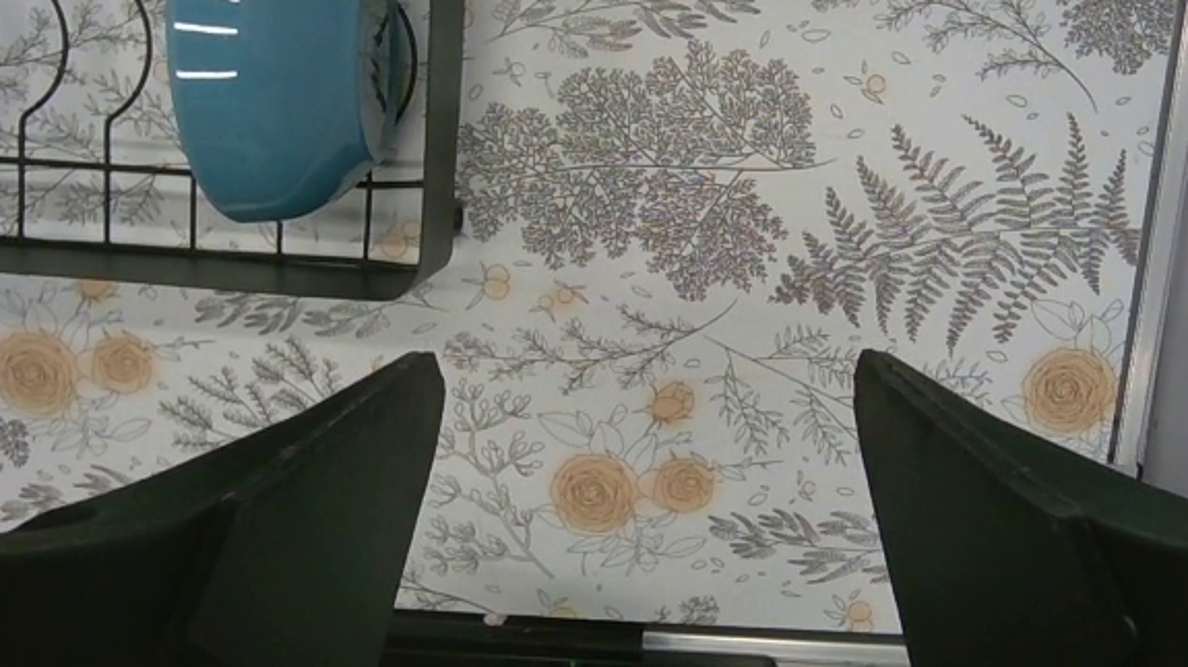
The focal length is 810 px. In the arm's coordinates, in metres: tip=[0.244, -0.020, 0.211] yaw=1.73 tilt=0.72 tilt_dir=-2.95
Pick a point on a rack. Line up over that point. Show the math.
Rack: pixel (96, 199)
Going straight down, the gripper lands at: (665, 240)
Gap right in the picture ≈ -0.247 m
Gap up in the picture ≈ 0.017 m
Picture right, in the arm's axes = (cos(yaw), sin(yaw)) = (cos(1.73), sin(1.73)) = (-0.159, 0.987)
Picture up, in the arm's axes = (-sin(yaw), cos(yaw)) = (-0.987, -0.159)
Move = gap right × picture right + gap up × picture up = -0.247 × (-0.159, 0.987) + 0.017 × (-0.987, -0.159) = (0.022, -0.246) m
New position = tip + move = (0.244, -0.020) + (0.022, -0.246) = (0.266, -0.266) m
Length of the move = √(0.022² + (-0.246)²) = 0.247 m
Lined up before moving (within 0.02 m)? 0.247 ≥ 0.02, so no
